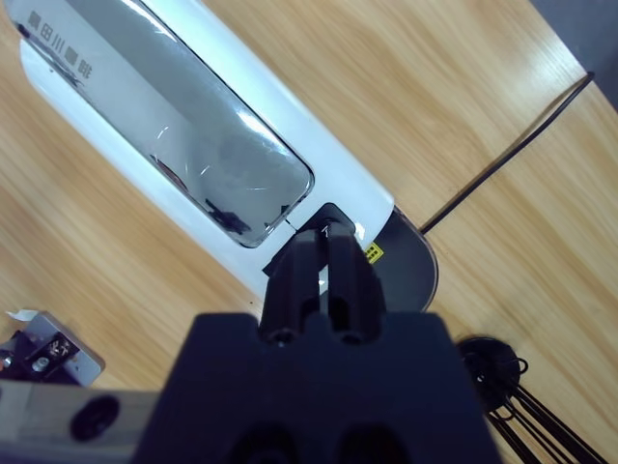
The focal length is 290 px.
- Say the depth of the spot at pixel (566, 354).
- The spot at pixel (566, 354) lies at roughly 385 millimeters from the camera.
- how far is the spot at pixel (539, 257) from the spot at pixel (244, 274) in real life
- The distance from the spot at pixel (244, 274) to the spot at pixel (539, 257) is 389 millimeters.
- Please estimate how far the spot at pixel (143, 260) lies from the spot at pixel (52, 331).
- The spot at pixel (143, 260) and the spot at pixel (52, 331) are 150 millimeters apart.
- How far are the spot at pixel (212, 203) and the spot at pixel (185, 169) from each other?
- Between the spot at pixel (212, 203) and the spot at pixel (185, 169), the distance is 20 millimeters.
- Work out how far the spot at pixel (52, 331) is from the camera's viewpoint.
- The spot at pixel (52, 331) lies at roughly 358 millimeters from the camera.
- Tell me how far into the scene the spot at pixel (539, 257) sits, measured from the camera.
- The distance from the camera to the spot at pixel (539, 257) is 366 millimeters.
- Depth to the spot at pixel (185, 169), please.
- The spot at pixel (185, 169) lies at roughly 134 millimeters from the camera.
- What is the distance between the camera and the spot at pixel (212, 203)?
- The spot at pixel (212, 203) appears at a camera distance of 137 millimeters.
